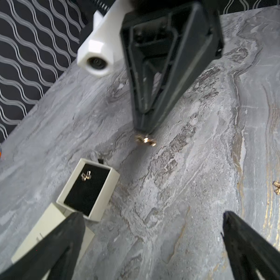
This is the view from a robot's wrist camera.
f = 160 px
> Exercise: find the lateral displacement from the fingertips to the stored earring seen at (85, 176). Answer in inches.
Left: 4.6 in
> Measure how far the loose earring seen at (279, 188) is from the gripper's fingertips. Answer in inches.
7.6 in
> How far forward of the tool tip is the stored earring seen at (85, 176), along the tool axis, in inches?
5.9 in
